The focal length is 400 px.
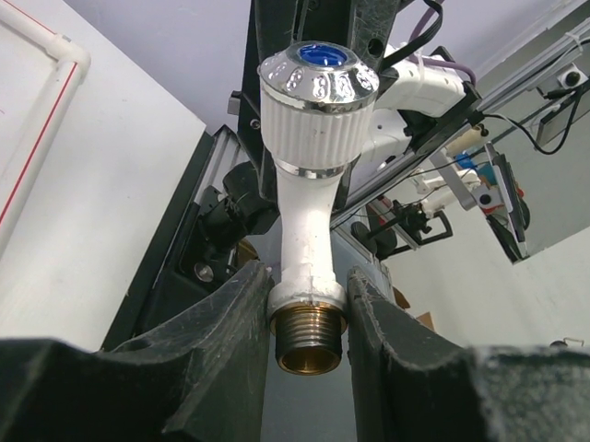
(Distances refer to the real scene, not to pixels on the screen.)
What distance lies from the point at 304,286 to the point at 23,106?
1.644 ft

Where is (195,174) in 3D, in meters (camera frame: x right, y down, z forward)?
(-0.161, -0.076, 0.669)

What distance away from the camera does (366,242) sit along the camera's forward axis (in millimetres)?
1142

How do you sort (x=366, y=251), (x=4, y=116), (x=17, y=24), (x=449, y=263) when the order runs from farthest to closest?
1. (x=449, y=263)
2. (x=366, y=251)
3. (x=17, y=24)
4. (x=4, y=116)

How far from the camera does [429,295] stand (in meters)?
2.88

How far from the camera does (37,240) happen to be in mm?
405

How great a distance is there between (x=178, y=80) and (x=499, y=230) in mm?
2646

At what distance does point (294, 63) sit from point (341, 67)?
0.050ft

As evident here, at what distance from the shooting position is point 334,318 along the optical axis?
0.400 feet

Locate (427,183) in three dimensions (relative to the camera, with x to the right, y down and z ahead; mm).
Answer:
(496, -140, 1469)

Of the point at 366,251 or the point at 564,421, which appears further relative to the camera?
the point at 366,251

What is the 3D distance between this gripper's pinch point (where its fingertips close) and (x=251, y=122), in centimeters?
11.3

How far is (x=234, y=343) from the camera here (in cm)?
9.7

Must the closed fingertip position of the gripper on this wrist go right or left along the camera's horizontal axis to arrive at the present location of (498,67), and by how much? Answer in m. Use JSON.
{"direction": "right", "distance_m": 0.399}

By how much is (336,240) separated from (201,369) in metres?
0.90

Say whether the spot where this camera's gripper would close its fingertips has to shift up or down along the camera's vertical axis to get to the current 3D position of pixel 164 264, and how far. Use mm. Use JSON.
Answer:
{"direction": "down", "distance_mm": 36}

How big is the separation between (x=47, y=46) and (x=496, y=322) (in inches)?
106.58

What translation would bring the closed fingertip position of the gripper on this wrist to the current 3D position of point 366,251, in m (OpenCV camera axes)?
(0.189, 0.065, 0.923)

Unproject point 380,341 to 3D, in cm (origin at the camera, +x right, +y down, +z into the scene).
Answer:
(1.7, 2.4, 7.7)

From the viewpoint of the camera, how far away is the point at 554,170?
2694 mm

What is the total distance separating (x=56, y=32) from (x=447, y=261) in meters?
2.81

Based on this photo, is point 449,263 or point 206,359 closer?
point 206,359

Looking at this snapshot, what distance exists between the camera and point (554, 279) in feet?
7.90

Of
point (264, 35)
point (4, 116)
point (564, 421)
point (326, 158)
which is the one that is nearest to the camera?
point (564, 421)

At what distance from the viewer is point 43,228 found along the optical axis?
1.365 feet

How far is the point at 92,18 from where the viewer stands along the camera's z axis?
710mm

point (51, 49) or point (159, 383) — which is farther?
point (51, 49)
